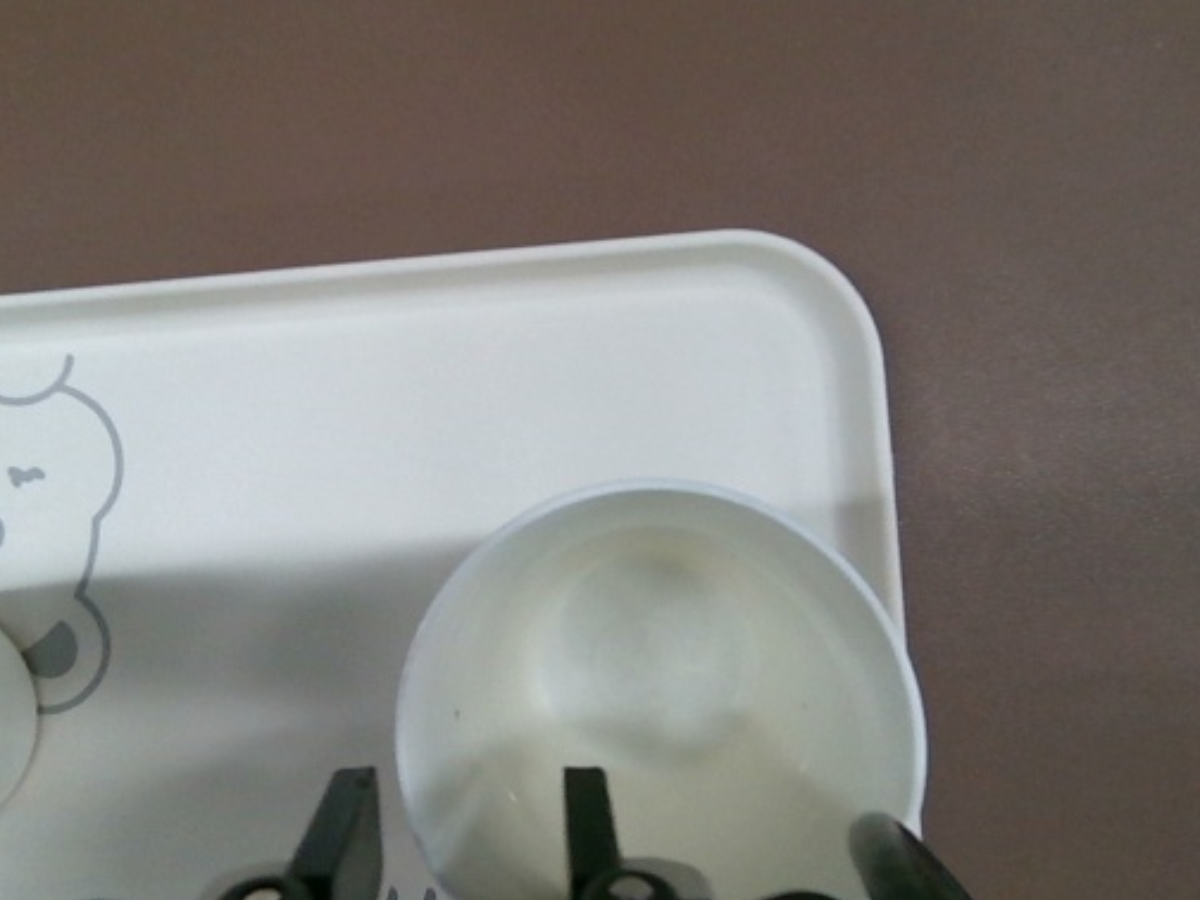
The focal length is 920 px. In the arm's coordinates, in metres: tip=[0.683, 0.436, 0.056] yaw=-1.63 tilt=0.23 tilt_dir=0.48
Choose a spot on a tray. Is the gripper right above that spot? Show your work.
Tray: at (213, 489)
Spot straight below the gripper: (466, 815)
Error right in the picture ≈ -0.074 m
Error up in the picture ≈ 0.063 m
Picture right, in the arm's axes = (cos(yaw), sin(yaw)) = (cos(-1.63), sin(-1.63)) = (-0.059, -0.998)
Picture up, in the arm's axes = (-sin(yaw), cos(yaw)) = (0.998, -0.059)
Move = error right · picture right + error up · picture up = -0.074 · (-0.059, -0.998) + 0.063 · (0.998, -0.059) = (0.067, 0.070) m
Goal = tip + move = (0.683, 0.436) + (0.067, 0.070) = (0.750, 0.506) m
Distance to move = √(0.067² + 0.070²) = 0.097 m
Lined up (within 0.02 m)? 0.097 ≥ 0.02, so no
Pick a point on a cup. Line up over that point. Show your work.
Cup: at (672, 636)
Spot straight below the gripper: (466, 815)
Error right in the picture ≈ 0.038 m
Error up in the picture ≈ 0.027 m
Picture right, in the arm's axes = (cos(yaw), sin(yaw)) = (cos(-1.63), sin(-1.63)) = (-0.059, -0.998)
Picture up, in the arm's axes = (-sin(yaw), cos(yaw)) = (0.998, -0.059)
Move = error right · picture right + error up · picture up = 0.038 · (-0.059, -0.998) + 0.027 · (0.998, -0.059) = (0.025, -0.040) m
Goal = tip + move = (0.683, 0.436) + (0.025, -0.040) = (0.708, 0.396) m
Distance to move = √(0.025² + (-0.040)²) = 0.047 m
Lined up before moving (within 0.02 m)? 0.047 ≥ 0.02, so no
